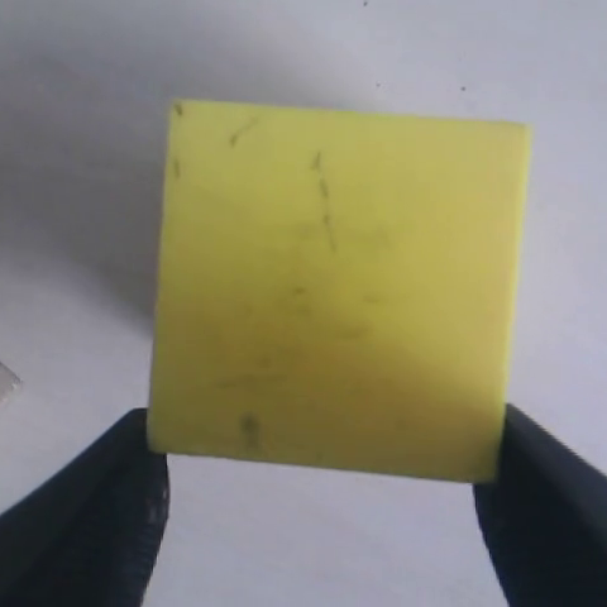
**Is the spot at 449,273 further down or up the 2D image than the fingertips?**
up

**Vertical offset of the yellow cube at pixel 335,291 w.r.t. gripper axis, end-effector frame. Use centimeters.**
up by 3.9

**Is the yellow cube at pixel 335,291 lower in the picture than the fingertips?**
no

